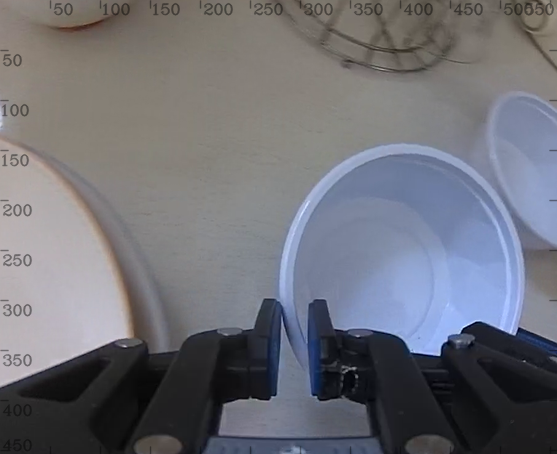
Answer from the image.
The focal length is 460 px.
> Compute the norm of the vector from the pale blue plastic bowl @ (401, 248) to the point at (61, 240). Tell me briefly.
0.154 m or so.
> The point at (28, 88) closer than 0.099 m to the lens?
No.
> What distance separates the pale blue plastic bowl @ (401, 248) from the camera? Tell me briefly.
It's roughly 0.215 m from the lens.
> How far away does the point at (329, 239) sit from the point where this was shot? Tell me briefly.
Roughly 0.205 m.
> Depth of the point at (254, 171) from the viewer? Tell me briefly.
Estimated at 0.266 m.
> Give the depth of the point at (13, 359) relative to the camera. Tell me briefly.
About 0.187 m from the camera.
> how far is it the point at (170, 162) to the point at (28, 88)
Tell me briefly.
roughly 0.102 m
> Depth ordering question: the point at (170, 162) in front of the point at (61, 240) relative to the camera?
No.
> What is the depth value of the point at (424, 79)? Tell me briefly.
That's 0.334 m.
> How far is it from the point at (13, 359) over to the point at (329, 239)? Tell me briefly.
The distance is about 0.161 m.
